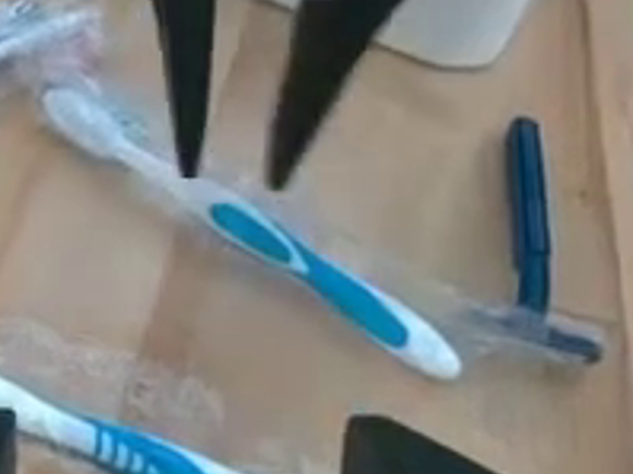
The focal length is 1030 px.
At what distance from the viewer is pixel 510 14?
1.339 feet

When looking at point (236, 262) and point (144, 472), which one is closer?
point (144, 472)

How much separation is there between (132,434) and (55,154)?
0.120m

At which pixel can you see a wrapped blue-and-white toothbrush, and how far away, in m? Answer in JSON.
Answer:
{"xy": [256, 243], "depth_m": 0.322}

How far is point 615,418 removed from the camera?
1.005 ft

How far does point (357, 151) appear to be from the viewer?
369 millimetres

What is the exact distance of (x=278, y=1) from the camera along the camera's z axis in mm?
425

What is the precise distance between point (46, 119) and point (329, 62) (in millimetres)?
123

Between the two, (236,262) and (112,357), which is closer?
(112,357)

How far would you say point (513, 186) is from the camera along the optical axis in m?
0.367

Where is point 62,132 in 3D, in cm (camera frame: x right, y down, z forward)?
(-8.7, -3.6, 34.3)

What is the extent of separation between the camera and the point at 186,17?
0.255m

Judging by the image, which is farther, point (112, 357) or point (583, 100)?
point (583, 100)

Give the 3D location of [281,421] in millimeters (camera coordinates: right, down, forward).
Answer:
(-10, 49, 278)

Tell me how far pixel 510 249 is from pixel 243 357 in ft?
0.340

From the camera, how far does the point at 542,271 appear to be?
0.337m

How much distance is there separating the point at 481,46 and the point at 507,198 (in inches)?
2.95

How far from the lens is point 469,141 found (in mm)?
386
